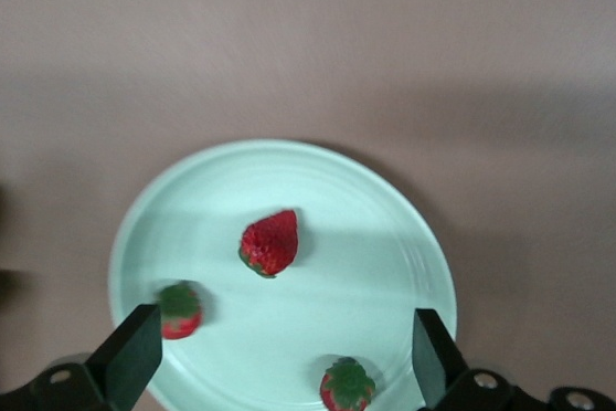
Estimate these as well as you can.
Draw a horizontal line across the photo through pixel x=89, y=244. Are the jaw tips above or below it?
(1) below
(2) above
(1)
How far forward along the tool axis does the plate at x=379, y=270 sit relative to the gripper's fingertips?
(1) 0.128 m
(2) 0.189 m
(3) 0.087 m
(3)
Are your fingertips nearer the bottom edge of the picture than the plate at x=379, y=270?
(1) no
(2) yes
(2)
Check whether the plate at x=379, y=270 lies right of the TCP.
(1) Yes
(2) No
(1)
